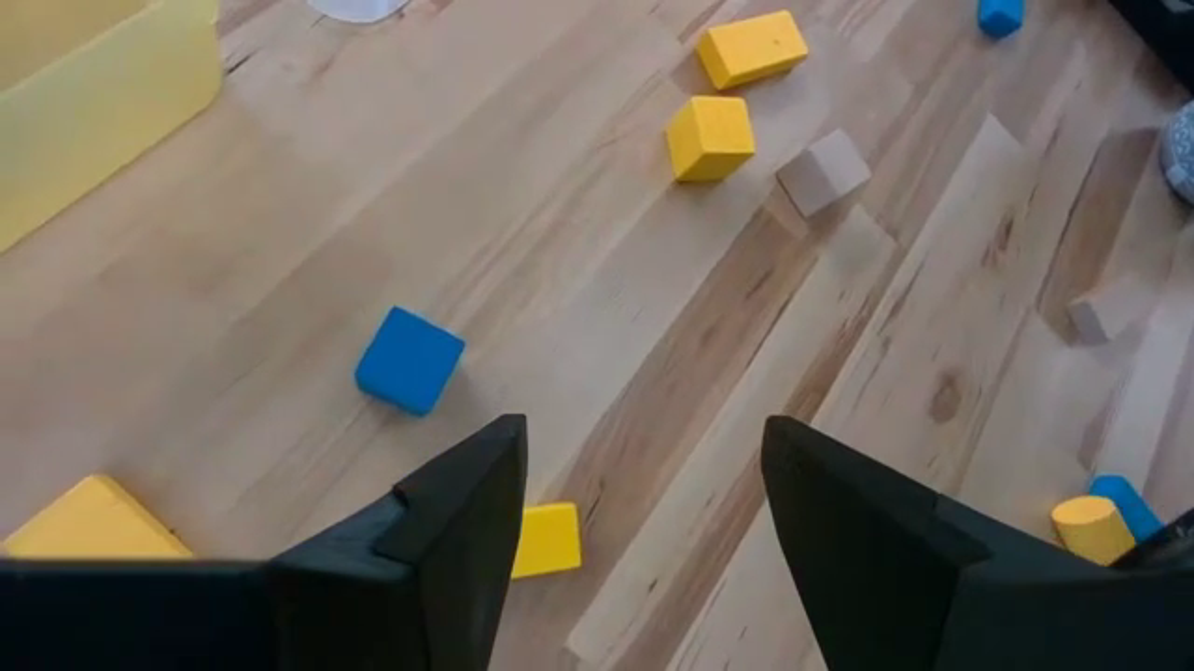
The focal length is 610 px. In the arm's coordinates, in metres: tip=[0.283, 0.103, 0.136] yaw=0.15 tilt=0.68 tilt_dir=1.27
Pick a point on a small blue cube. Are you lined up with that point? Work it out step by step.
Small blue cube: pixel (413, 355)
Spot straight below the gripper: (504, 473)
Gap right in the picture ≈ -0.040 m
Gap up in the picture ≈ 0.040 m
Picture right, in the arm's axes = (cos(yaw), sin(yaw)) = (cos(0.15), sin(0.15)) = (0.989, 0.149)
Picture up, in the arm's axes = (-sin(yaw), cos(yaw)) = (-0.149, 0.989)
Move = gap right * picture right + gap up * picture up = -0.040 * (0.989, 0.149) + 0.040 * (-0.149, 0.989) = (-0.046, 0.034) m
Target = tip + move = (0.283, 0.103) + (-0.046, 0.034) = (0.237, 0.137) m
Distance to move = sqrt((-0.046)^2 + 0.034^2) = 0.057 m
Lined up (within 0.02 m)? 0.057 >= 0.02, so no
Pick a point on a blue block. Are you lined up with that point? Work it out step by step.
Blue block: pixel (1109, 485)
Spot straight below the gripper: (504, 473)
Gap right in the picture ≈ 0.357 m
Gap up in the picture ≈ -0.004 m
Picture right, in the arm's axes = (cos(yaw), sin(yaw)) = (cos(0.15), sin(0.15)) = (0.989, 0.149)
Picture up, in the arm's axes = (-sin(yaw), cos(yaw)) = (-0.149, 0.989)
Move = gap right * picture right + gap up * picture up = 0.357 * (0.989, 0.149) + (-0.004) * (-0.149, 0.989) = (0.354, 0.049) m
Target = tip + move = (0.283, 0.103) + (0.354, 0.049) = (0.637, 0.152) m
Distance to move = sqrt(0.354^2 + 0.049^2) = 0.357 m
Lined up (within 0.02 m)? 0.357 >= 0.02, so no
